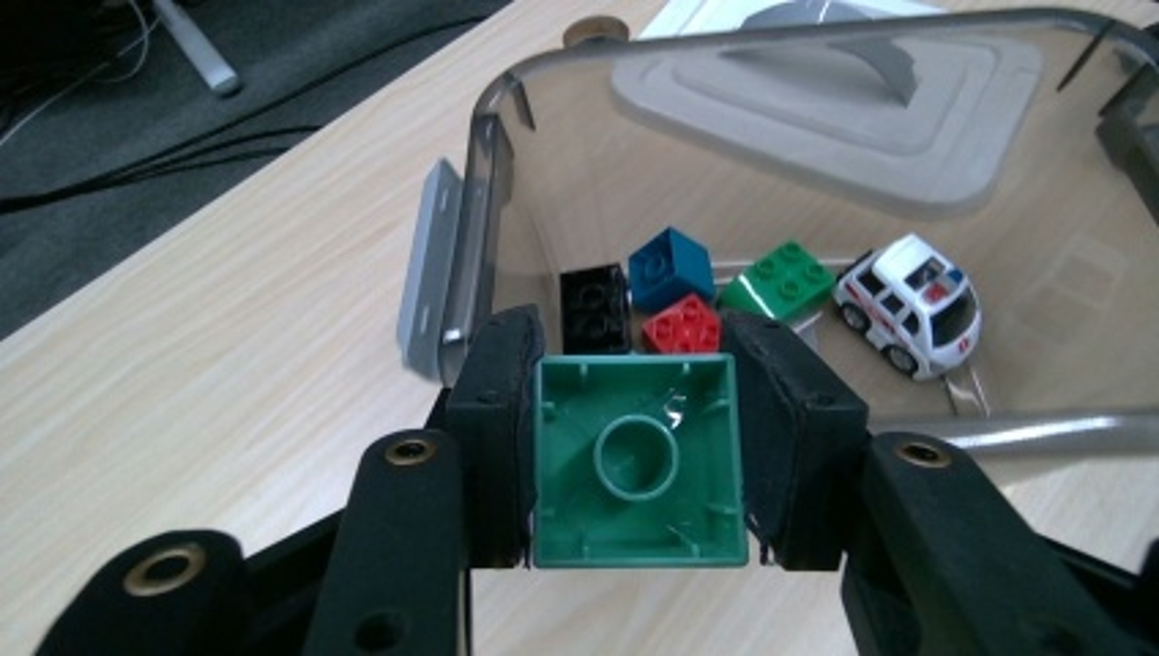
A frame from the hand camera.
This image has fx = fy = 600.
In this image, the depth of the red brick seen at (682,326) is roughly 0.285 m.
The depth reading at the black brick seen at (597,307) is 0.292 m.
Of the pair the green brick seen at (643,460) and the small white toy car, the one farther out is the small white toy car.
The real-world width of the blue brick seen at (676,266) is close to 0.041 m.
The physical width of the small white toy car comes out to 0.065 m.
